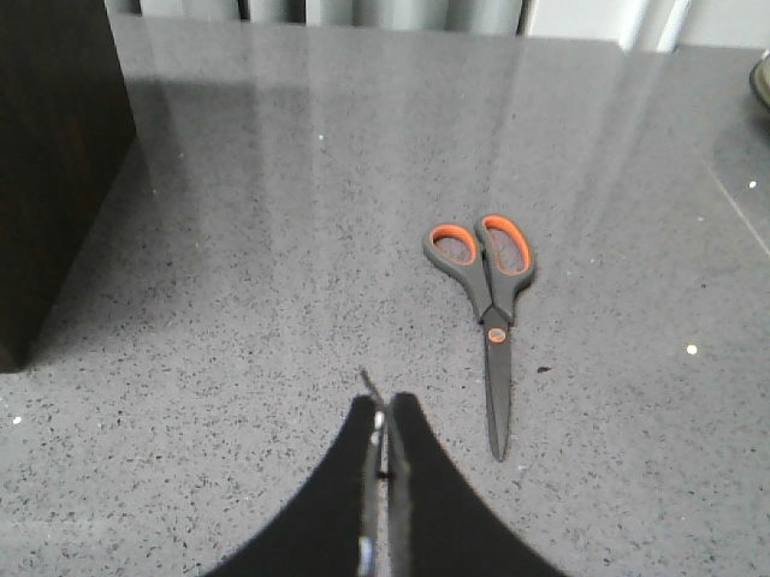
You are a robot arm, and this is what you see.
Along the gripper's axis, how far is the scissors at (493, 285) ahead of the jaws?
around 10.2 inches

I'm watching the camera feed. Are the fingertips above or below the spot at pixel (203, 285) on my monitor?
below

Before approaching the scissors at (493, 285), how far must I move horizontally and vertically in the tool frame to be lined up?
right 2.8 inches, down 2.8 inches

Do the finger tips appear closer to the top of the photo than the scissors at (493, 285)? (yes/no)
no

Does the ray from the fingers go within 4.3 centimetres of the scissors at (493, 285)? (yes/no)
no

